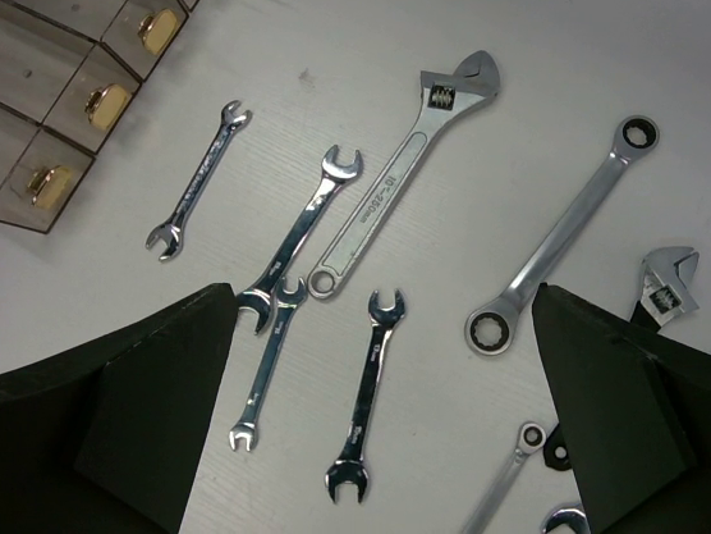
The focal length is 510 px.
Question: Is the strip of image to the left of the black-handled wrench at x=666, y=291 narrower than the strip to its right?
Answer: no

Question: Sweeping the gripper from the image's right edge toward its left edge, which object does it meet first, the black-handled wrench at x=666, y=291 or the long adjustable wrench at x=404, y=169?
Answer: the black-handled wrench

